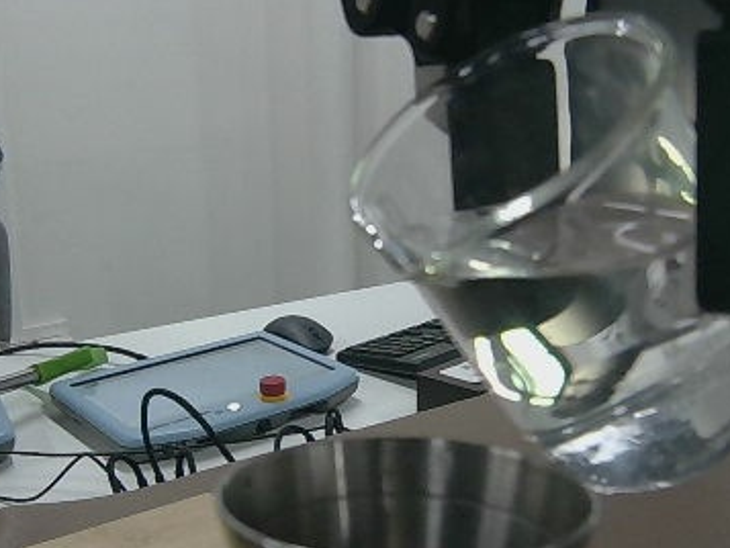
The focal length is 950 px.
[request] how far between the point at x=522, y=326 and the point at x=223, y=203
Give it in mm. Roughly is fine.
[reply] 2712 millimetres
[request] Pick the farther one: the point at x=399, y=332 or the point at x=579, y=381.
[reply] the point at x=399, y=332
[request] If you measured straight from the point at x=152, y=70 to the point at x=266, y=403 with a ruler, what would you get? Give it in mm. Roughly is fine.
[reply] 1841 millimetres
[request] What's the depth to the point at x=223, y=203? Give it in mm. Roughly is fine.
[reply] 2823 millimetres
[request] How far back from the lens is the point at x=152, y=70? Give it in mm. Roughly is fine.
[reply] 2626 millimetres
